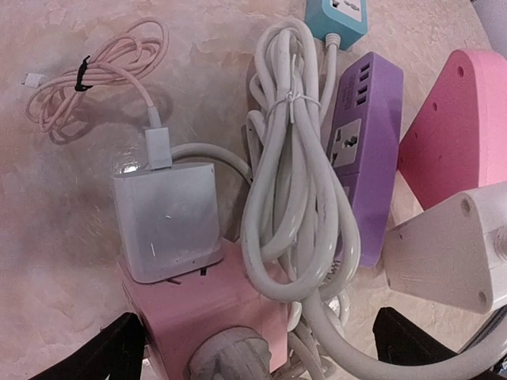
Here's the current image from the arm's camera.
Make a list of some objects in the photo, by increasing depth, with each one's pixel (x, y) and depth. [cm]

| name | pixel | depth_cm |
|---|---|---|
| pink power strip | [177, 314] | 8.9 |
| white power adapter | [454, 252] | 10.0 |
| white power adapter | [168, 219] | 10.6 |
| white coiled power cord | [299, 239] | 10.9 |
| pink power strip | [456, 142] | 13.4 |
| purple power strip | [362, 149] | 16.8 |
| teal power strip | [348, 19] | 20.0 |

